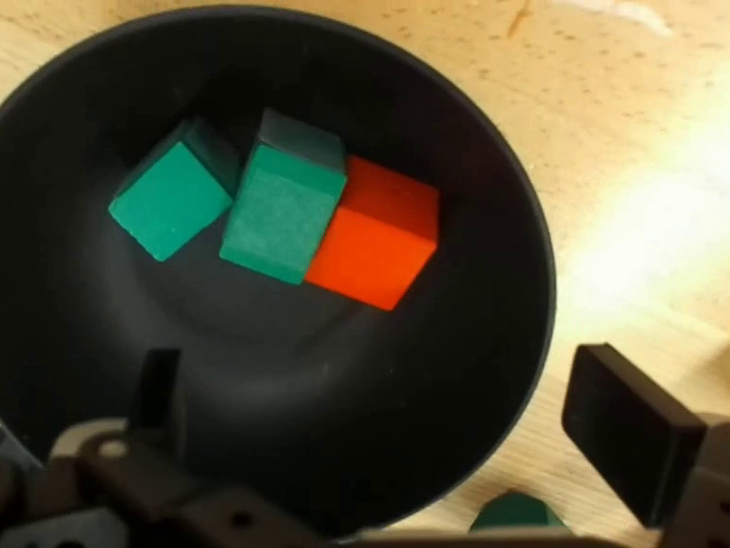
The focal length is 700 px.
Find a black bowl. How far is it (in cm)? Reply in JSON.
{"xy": [236, 353], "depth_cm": 26.8}
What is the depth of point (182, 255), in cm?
25.5
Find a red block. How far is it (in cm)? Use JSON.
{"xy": [377, 246], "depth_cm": 20.6}
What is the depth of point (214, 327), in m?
0.27
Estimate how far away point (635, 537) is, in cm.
31.3
